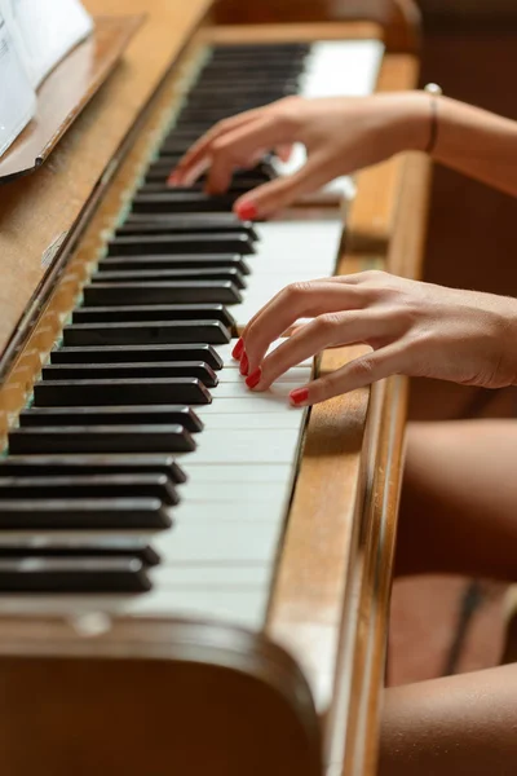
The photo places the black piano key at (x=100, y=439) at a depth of eighty-six centimetres.
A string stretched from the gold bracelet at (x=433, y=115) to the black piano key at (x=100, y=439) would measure thirty-nine centimetres.
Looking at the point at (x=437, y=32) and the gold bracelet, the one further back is the point at (x=437, y=32).
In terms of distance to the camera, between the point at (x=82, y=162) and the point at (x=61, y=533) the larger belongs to the point at (x=82, y=162).
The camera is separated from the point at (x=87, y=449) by eighty-six centimetres.
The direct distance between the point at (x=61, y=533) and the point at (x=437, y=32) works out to eighty-four centimetres.
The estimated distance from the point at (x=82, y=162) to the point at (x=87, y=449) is twenty-four centimetres.
